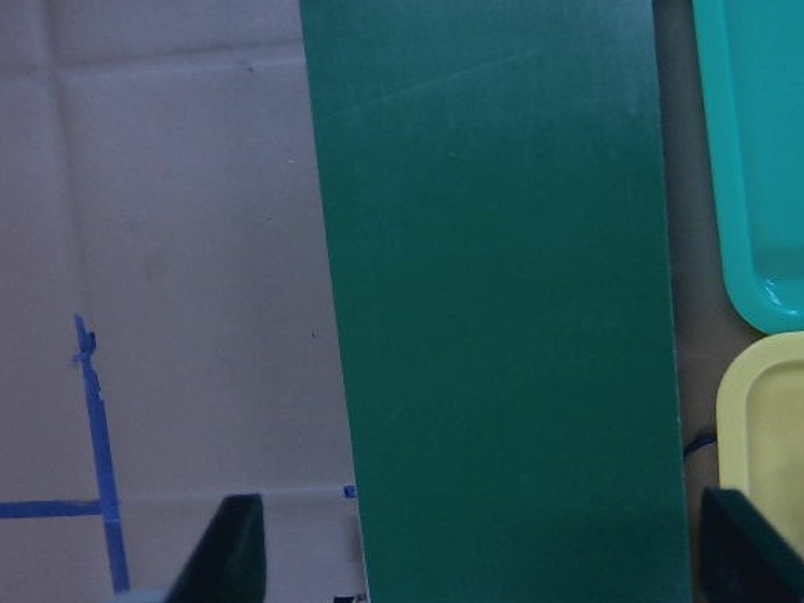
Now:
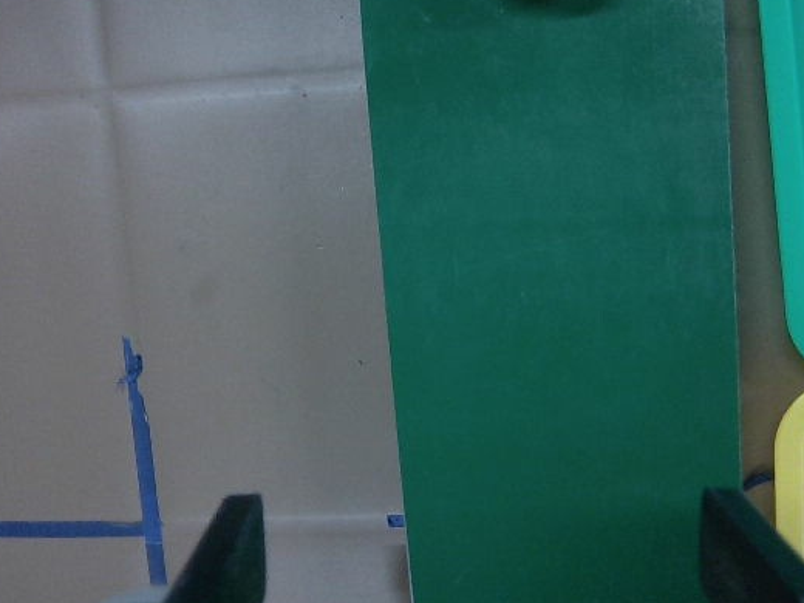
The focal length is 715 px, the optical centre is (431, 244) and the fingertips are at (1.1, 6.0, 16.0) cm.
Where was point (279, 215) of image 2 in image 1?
[228, 190]
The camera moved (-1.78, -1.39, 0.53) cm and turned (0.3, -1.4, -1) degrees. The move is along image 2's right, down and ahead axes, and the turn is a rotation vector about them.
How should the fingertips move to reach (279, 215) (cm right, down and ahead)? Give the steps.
Match in image 1: (228, 190)
Lens distortion: small
Without the rotation = (228, 190) rotated by (-0.3, 1.4, 1) degrees = (248, 191)
Shift in x = 248 - 279 = -31 px
Pixels from centre = 248 - 431 = -183 px
Depth = (focal length * move right - pixels from centre * move ahead) / shift = (715 * (-1.78) - (-183) * 0.53) / (-31) = (-1272.7 - (-96.99)) / (-31) = -1175.71 / (-31) = 37.9 cm
Right of the camera = (x - centre x) * depth / focal length = (279 - 431) * 37.9 / 715 = -8.1 cm
Down from the camera = (y - centre y) * depth / focal length = (215 - 244) * 37.9 / 715 = -1.5 cm
Offset = (right, down, depth) - fingertips = (-8.1, -1.5, 37.9) - (1.1, 6.0, 16.0) = (-9.2, -7.5, 21.9) cm
Between the fingers? no
